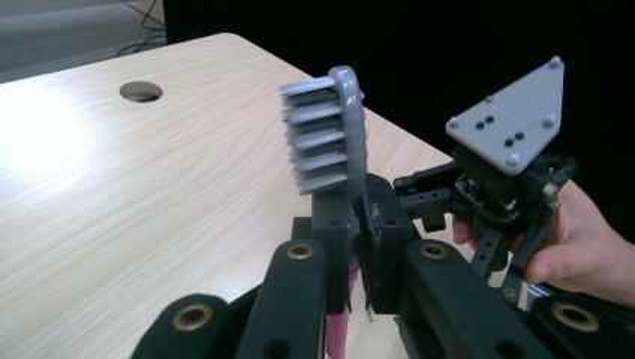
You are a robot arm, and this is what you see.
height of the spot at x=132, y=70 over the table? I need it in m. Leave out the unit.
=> 0.000
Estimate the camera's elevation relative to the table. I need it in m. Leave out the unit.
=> 0.267
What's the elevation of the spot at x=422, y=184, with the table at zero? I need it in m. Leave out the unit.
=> 0.114
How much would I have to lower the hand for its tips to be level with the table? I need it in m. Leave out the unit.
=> 0.187
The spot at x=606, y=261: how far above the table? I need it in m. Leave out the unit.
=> 0.132
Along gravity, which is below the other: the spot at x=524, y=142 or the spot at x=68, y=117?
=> spot at x=68, y=117
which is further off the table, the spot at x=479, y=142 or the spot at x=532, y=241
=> spot at x=479, y=142
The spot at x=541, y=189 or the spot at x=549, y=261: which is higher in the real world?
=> spot at x=541, y=189
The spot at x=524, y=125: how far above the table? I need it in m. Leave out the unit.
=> 0.193
